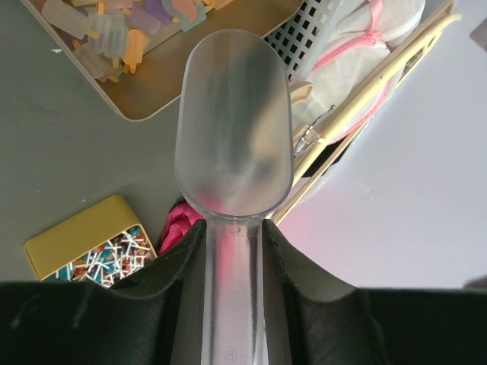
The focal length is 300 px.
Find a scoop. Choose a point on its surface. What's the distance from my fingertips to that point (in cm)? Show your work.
Where the fingertips would meet: at (236, 225), depth ≈ 14.9 cm
Scoop: at (233, 144), depth ≈ 12.8 cm
Forward = object depth - fingertip depth = 12.8 - 14.9 = -2.1 cm
Right of the fingertips ≈ 0.0 cm
Down from the fingertips ≈ -3.8 cm
Distance = sqrt(forward^2 + right^2 + down^2) = sqrt((-2.1)^2 + 0.0^2 + (-3.8)^2) = 4.3 cm
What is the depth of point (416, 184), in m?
0.439
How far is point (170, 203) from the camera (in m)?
0.445
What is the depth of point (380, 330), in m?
0.031
